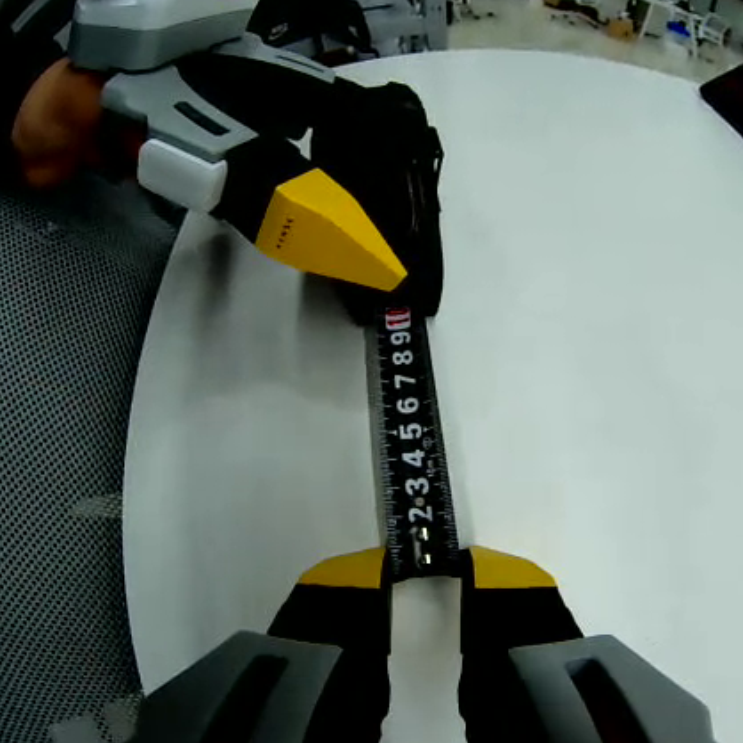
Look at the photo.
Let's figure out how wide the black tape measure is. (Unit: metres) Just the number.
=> 0.023
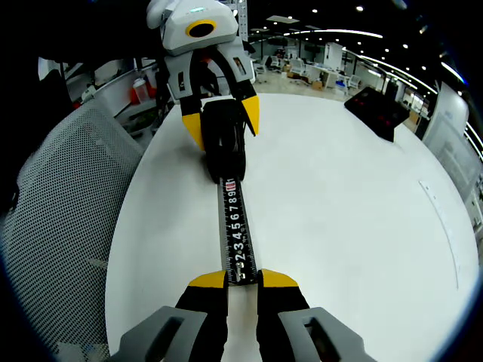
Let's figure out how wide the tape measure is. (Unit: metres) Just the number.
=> 0.026
